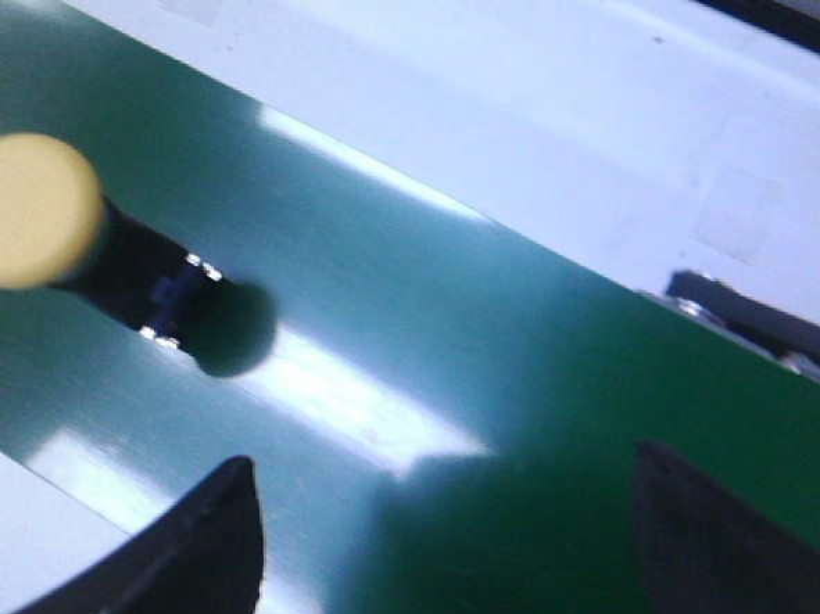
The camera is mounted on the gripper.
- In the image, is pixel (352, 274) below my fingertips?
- no
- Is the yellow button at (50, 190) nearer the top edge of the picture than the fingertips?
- yes
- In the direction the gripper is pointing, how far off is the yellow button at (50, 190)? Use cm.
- approx. 5.3 centimetres
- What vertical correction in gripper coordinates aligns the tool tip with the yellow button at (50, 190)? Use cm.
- 4.4 centimetres up
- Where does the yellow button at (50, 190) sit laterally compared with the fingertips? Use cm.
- 8.9 centimetres left
